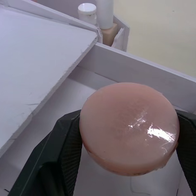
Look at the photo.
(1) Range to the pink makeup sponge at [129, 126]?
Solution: 0.083 metres, roughly.
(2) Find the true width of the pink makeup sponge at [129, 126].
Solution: Somewhere near 0.052 metres.
